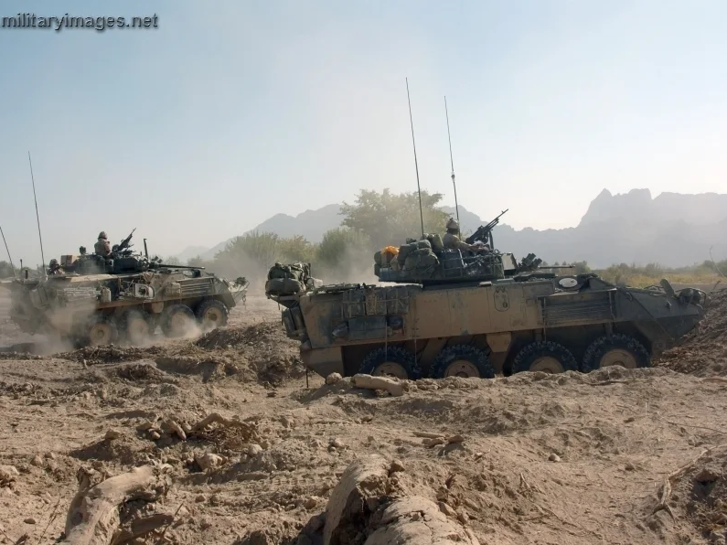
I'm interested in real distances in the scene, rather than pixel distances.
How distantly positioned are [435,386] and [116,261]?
1306cm

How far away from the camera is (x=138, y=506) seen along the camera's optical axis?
4.66 metres

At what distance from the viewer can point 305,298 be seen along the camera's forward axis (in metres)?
11.3

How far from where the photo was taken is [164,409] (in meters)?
9.18

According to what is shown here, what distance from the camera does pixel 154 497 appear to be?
4767 mm

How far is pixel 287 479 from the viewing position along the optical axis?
574 cm

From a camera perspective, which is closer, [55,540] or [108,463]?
[55,540]

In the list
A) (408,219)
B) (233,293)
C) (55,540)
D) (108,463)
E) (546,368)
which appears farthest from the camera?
(408,219)

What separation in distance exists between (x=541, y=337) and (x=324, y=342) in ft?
11.0

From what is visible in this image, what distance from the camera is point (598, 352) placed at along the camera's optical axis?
10975mm

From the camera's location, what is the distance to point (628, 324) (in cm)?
1136

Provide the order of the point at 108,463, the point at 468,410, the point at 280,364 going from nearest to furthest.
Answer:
the point at 108,463
the point at 468,410
the point at 280,364

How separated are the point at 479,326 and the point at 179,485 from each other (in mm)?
6122

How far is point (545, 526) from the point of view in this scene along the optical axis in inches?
176

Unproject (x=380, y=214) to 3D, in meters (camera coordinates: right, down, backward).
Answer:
(1.08, -3.60, -45.67)

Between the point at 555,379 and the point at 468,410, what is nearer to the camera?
the point at 468,410

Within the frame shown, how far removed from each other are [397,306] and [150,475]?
6.57 m

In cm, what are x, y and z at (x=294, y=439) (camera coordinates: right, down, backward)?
(-66, 159, -702)

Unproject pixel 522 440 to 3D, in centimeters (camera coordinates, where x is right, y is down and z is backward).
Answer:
(141, 149, -655)

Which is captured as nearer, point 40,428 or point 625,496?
point 625,496

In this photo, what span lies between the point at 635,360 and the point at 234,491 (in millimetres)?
7321

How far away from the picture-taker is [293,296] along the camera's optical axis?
12.2 meters

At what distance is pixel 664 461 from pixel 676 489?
926mm
